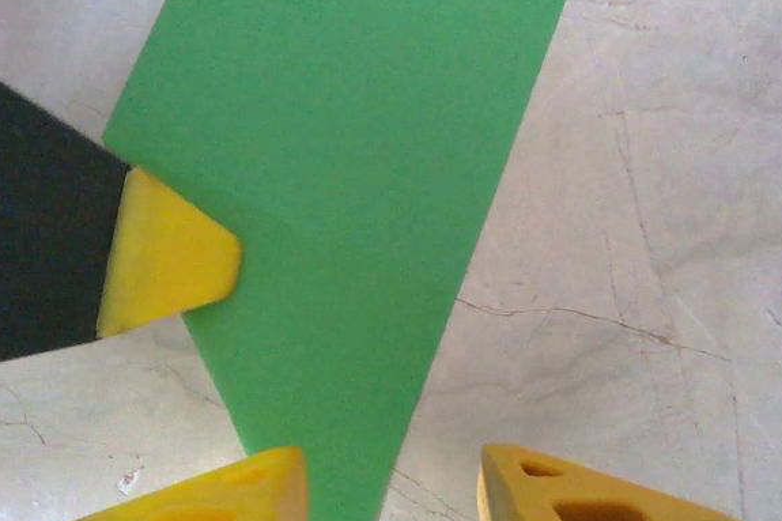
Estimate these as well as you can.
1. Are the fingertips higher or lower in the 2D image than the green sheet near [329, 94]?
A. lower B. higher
A.
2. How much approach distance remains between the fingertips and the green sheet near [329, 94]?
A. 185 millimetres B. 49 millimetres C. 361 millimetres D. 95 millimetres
D.
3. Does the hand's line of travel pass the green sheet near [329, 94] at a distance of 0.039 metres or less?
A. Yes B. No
B.
